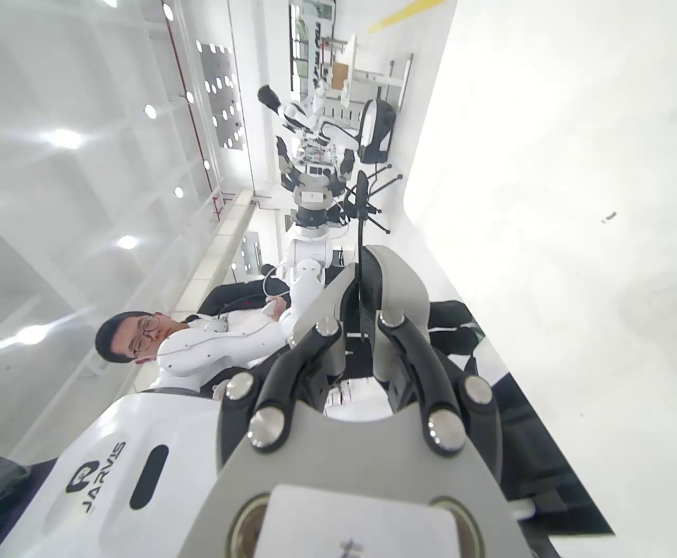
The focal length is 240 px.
Along the camera's viewing axis, the spot at pixel x=165, y=27 is 4.45 metres out.
Along the camera's viewing axis, the spot at pixel x=279, y=67 is 5.29 metres out.
Along the camera's viewing axis, the spot at pixel x=221, y=38 is 4.97 metres out.
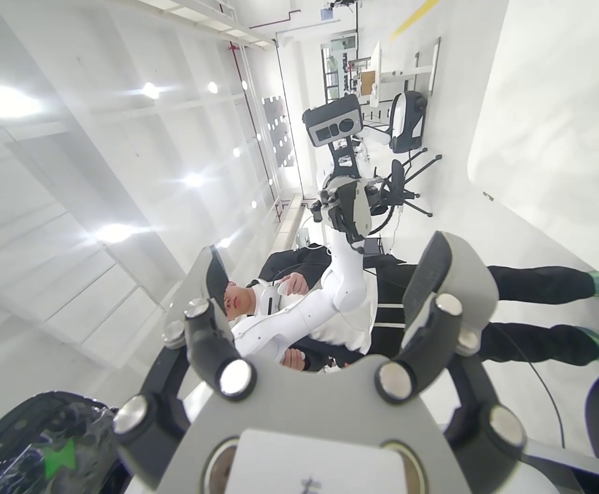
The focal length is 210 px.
Along the camera's viewing axis, the spot at pixel x=506, y=254 is 1.33 metres out.
Along the camera's viewing axis, the spot at pixel x=92, y=179 is 3.19 metres out.
Along the camera's viewing axis, the spot at pixel x=287, y=207 is 7.25 metres out.
